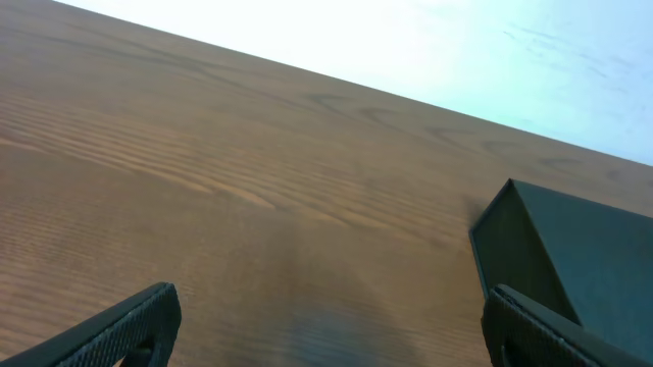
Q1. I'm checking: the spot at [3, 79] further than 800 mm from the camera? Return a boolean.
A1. false

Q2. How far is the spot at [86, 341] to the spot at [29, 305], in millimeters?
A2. Around 213 mm, point to point.

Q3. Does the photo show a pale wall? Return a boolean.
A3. true

